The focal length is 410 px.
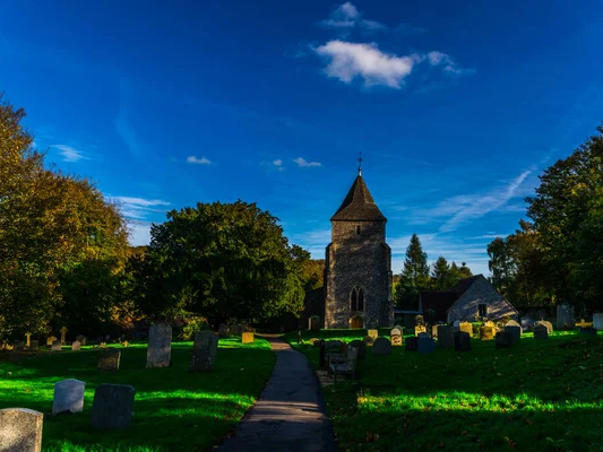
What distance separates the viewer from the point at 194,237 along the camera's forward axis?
34715 millimetres

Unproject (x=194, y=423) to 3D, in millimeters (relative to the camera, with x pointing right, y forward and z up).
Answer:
(-2160, 8254, -3971)

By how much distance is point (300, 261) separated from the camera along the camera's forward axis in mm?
51346

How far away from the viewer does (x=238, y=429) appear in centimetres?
821

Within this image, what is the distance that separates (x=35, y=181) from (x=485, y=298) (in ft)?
136

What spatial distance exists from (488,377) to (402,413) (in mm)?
4595

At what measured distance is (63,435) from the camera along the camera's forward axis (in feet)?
24.5

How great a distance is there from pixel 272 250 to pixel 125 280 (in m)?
12.3

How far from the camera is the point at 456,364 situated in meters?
14.7

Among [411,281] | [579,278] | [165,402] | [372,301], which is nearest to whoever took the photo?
[165,402]

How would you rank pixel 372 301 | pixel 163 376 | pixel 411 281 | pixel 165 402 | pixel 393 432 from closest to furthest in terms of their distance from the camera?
pixel 393 432 < pixel 165 402 < pixel 163 376 < pixel 372 301 < pixel 411 281

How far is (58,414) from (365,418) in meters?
6.90

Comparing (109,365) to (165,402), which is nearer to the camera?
(165,402)

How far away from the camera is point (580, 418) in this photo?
6281 millimetres

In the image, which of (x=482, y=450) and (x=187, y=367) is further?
(x=187, y=367)

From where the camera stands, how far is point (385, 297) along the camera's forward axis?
4575 cm

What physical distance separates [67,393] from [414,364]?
1158 cm

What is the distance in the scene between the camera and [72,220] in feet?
65.8

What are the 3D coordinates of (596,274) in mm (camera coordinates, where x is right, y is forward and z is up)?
(15249, 21008, -2491)

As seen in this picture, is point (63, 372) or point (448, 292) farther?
point (448, 292)

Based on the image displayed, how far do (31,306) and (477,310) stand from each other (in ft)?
132

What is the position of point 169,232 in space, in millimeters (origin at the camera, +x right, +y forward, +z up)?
(-11366, 35300, -547)

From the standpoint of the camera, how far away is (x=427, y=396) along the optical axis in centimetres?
1009
